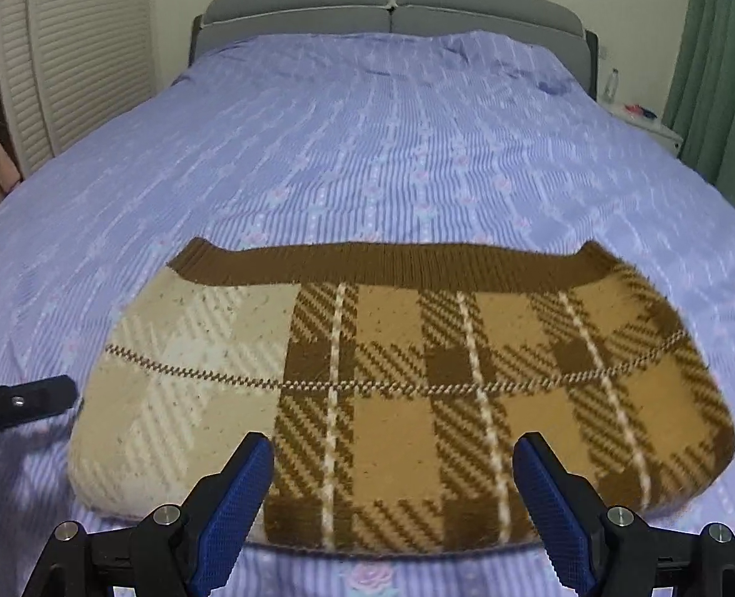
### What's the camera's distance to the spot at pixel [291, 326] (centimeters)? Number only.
23.5

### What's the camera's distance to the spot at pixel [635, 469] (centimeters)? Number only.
14.8

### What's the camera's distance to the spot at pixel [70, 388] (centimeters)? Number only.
16.2

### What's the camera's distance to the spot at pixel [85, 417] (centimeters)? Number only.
17.1

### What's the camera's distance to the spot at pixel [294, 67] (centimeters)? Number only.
103.9

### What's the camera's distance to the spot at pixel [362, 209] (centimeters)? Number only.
36.9

